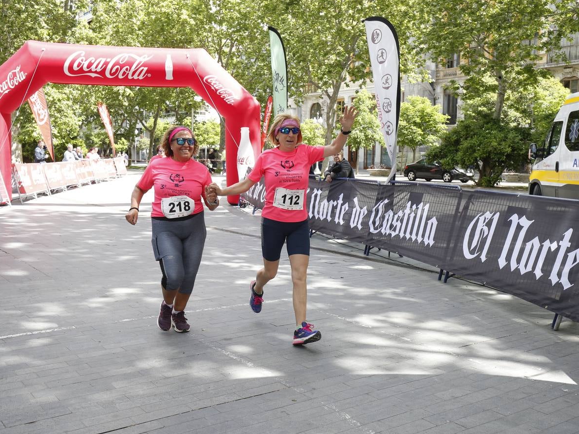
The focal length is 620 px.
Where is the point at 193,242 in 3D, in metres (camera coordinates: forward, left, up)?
(5.45, 0.85, -0.23)

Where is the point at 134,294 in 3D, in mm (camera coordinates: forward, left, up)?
(7133, 1798, -896)

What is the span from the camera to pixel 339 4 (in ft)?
102

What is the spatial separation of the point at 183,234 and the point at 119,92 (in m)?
43.5

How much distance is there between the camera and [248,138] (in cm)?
1730

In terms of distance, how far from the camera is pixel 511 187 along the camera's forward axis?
32.8 metres

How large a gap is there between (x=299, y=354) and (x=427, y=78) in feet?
113

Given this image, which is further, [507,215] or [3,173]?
[3,173]

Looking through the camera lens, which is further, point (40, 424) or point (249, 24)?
point (249, 24)

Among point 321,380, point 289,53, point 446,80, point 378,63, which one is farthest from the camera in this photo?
point 446,80

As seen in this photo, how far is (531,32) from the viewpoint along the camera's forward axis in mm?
26143

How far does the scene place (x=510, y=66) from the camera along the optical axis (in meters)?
29.0

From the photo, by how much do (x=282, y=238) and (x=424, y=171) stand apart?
36618 mm

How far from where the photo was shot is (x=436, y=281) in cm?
823

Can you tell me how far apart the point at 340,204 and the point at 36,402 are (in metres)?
7.84

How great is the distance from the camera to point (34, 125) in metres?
32.6

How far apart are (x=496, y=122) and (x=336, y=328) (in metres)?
27.7

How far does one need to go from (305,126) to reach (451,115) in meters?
12.8

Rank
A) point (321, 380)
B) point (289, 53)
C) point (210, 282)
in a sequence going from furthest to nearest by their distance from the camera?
point (289, 53) > point (210, 282) > point (321, 380)

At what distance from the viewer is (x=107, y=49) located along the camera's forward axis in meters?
16.3

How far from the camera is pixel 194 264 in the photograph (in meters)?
5.42

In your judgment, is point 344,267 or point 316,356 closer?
point 316,356

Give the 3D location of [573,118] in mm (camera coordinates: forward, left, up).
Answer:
(14101, -6501, 2255)
